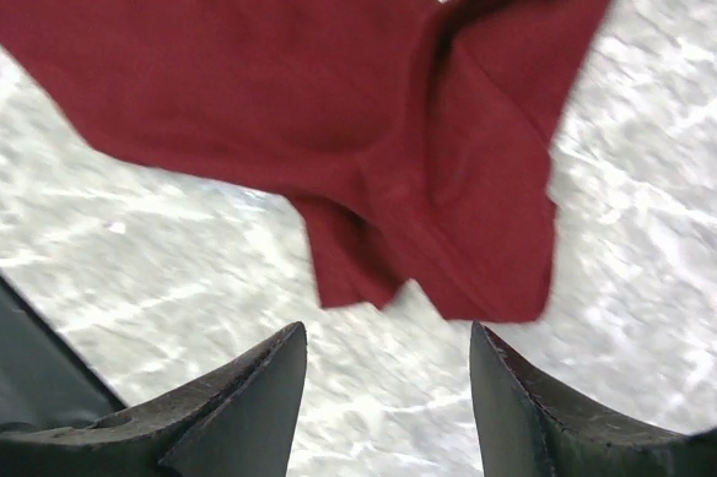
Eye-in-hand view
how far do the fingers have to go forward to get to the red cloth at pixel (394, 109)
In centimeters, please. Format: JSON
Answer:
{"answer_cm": 12.1}
